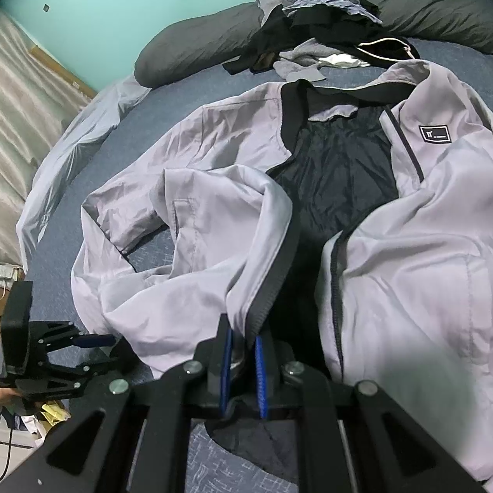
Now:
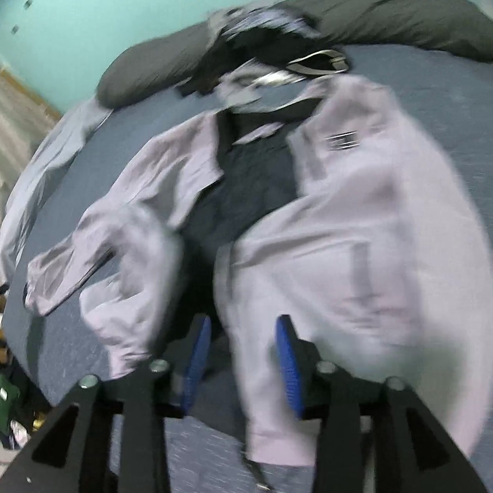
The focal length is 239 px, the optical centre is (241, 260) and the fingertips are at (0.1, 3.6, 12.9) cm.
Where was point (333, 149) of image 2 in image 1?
[429, 142]
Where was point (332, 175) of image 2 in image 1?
[434, 171]
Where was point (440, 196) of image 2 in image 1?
out of view
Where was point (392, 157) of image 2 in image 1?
out of view
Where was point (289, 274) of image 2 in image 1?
[403, 289]
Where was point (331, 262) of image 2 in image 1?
[449, 278]
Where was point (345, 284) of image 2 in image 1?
[465, 309]
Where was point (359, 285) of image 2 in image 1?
[478, 311]
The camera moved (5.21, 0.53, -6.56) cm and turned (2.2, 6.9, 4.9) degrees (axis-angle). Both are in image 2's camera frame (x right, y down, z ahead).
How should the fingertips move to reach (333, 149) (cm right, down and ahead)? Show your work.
Match in image 1: (429, 142)
Lens distortion: too large to triangulate
Depth by eye ~ 26.8 cm
Right of the camera ~ 11.8 cm
Down from the camera ~ -14.3 cm
From the fingertips = (right, down, depth) - fingertips = (11.8, -14.3, 26.8) - (0.1, 3.6, 12.9) = (11.7, -17.9, 13.9) cm
Would closing now pinch that exact spot? no
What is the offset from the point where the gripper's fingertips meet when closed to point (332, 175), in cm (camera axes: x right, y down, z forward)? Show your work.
Match in image 1: (434, 171)
Lens distortion: too large to triangulate
Depth by eye ~ 23.5 cm
Right of the camera ~ 9.9 cm
Down from the camera ~ -9.3 cm
From the fingertips = (right, down, depth) - fingertips = (9.9, -9.3, 23.5) - (0.1, 3.6, 12.9) = (9.8, -12.9, 10.6) cm
Would closing now pinch that exact spot? no
